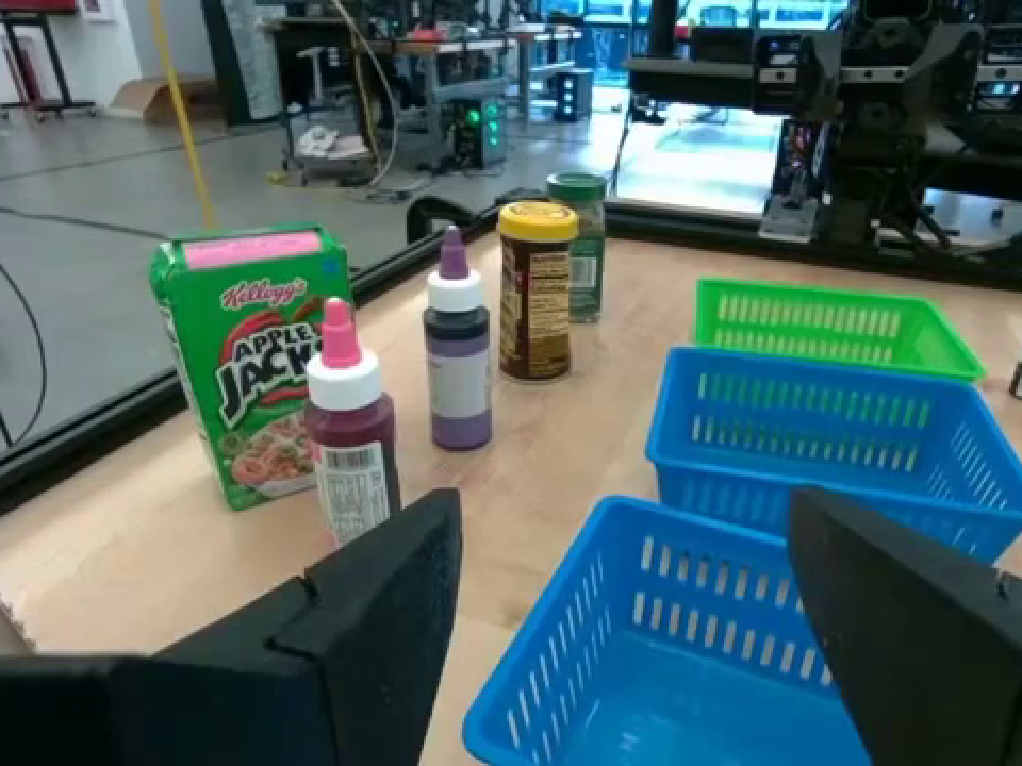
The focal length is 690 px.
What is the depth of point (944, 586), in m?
0.071
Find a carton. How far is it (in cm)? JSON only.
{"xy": [245, 284], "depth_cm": 29.2}
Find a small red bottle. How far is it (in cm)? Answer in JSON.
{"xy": [350, 411], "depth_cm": 26.2}
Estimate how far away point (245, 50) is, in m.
5.210
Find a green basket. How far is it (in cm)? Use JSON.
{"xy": [880, 330], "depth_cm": 45.5}
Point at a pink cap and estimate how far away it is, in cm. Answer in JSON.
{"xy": [341, 354], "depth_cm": 25.9}
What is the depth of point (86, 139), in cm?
511.5
